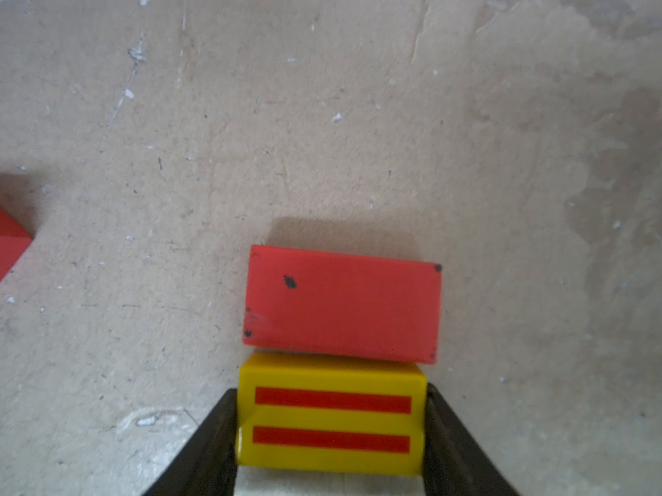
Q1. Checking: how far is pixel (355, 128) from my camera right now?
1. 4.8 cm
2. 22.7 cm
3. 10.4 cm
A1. 3

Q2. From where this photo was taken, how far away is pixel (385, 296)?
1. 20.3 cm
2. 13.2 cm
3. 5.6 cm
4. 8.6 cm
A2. 4

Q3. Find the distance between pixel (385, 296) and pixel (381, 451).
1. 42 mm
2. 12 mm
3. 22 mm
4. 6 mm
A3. 1

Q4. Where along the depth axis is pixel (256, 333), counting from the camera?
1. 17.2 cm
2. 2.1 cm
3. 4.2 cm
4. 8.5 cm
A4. 4

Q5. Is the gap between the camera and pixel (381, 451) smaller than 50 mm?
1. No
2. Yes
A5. 1

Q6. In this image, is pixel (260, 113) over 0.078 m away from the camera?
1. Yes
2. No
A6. 1

